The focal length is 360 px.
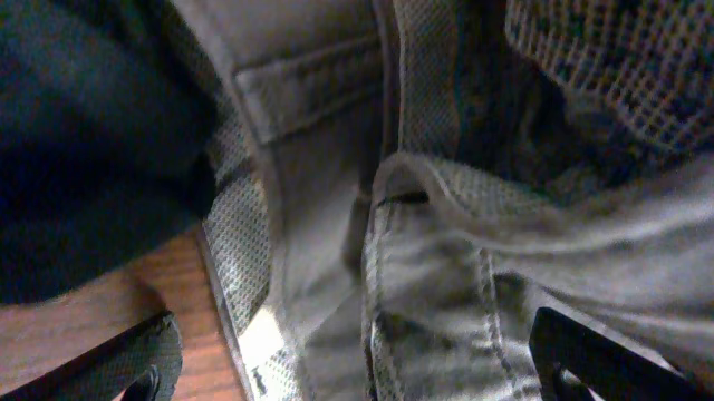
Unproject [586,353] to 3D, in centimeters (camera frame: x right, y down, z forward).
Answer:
(4.6, 3.1, 7.2)

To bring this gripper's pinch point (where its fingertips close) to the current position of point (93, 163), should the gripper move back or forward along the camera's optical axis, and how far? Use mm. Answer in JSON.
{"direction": "back", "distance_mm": 23}

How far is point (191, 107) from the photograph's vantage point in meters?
0.08

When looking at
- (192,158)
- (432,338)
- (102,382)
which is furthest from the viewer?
(432,338)

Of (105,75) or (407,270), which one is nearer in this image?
(105,75)

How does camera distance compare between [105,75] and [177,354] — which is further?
[177,354]

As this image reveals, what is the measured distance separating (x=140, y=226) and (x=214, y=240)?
0.02 meters

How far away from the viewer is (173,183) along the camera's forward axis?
0.09 meters

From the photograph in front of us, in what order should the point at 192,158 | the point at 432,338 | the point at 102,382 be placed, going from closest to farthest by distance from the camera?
1. the point at 102,382
2. the point at 192,158
3. the point at 432,338

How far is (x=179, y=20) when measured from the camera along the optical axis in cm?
8.2

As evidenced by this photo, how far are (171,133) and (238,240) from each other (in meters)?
0.03

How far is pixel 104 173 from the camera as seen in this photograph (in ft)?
0.24

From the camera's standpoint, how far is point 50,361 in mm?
92

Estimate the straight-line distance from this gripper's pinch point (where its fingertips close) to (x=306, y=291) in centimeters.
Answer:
1.9

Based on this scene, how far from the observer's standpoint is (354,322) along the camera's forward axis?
0.11 metres

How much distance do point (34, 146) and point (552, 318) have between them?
114mm

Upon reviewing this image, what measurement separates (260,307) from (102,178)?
2.06 inches

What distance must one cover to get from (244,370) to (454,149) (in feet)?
0.29

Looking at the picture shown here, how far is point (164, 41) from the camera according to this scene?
0.266 ft

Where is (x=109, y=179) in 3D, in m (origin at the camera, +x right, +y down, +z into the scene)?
(-0.052, -0.004, 0.075)

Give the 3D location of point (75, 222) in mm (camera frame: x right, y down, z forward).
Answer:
(-55, 4, 70)

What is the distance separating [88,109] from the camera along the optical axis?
68 millimetres

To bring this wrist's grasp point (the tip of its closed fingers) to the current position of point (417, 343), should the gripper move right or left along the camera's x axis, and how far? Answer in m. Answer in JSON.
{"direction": "right", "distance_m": 0.019}

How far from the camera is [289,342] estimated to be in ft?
0.35

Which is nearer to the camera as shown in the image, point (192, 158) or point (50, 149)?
point (50, 149)

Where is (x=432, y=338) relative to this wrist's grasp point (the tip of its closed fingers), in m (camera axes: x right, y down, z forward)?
(0.023, 0.008, 0.013)

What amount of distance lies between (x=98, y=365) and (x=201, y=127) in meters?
0.05
